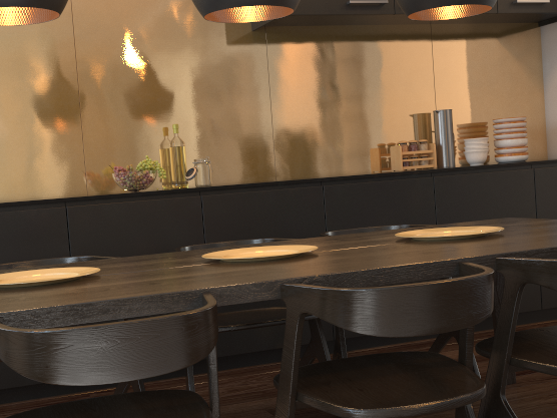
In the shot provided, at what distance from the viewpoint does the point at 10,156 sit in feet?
14.9

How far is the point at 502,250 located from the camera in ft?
7.88

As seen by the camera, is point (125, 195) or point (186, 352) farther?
point (125, 195)

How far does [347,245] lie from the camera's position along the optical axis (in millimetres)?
2899

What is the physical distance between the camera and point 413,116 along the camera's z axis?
537 cm

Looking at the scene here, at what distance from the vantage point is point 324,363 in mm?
2375

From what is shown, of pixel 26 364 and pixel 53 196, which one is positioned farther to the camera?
pixel 53 196

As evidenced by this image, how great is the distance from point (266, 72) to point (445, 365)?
3014 millimetres

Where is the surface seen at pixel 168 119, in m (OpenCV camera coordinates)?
(-0.60, -0.49, 4.83)

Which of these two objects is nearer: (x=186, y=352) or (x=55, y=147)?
(x=186, y=352)

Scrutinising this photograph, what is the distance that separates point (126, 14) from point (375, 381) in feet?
10.2

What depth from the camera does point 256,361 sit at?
432 centimetres

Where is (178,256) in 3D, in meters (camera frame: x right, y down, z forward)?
(-0.33, 0.16, 2.95)

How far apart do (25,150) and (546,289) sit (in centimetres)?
289

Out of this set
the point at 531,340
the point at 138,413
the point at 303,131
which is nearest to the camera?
the point at 138,413

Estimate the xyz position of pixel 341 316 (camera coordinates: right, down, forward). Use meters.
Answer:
(0.14, 0.24, 1.94)

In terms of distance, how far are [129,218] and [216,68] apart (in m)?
1.24

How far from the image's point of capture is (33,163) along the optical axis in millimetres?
4576

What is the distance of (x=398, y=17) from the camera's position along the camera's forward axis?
16.6 feet

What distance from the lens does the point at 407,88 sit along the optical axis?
5.35 metres

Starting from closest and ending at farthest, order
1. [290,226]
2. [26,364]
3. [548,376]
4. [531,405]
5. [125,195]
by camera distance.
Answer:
[26,364]
[531,405]
[548,376]
[125,195]
[290,226]

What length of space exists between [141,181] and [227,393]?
1105 millimetres

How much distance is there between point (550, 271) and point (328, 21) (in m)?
3.11
